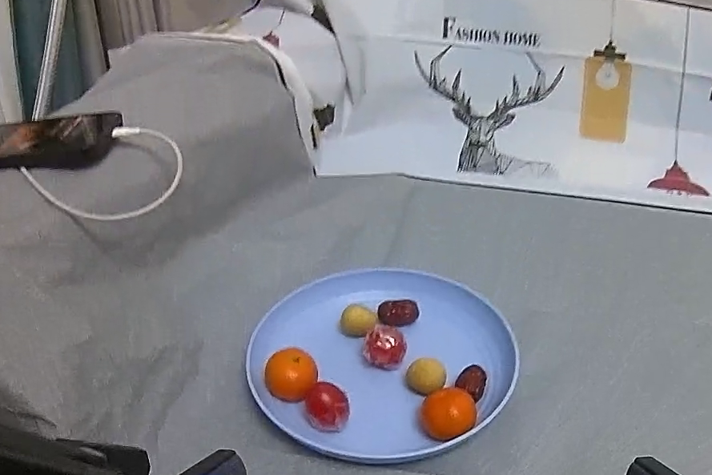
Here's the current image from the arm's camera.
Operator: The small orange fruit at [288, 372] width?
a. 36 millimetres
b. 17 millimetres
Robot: a. 36 millimetres
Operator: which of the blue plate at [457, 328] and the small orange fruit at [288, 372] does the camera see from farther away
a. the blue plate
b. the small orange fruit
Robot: a. the blue plate
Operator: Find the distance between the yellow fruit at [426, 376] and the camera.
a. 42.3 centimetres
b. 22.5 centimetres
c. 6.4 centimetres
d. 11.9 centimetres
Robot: a. 42.3 centimetres
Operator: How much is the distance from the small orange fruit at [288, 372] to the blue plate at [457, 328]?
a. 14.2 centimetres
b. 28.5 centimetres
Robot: a. 14.2 centimetres
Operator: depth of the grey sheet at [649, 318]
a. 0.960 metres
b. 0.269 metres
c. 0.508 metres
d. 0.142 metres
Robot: c. 0.508 metres
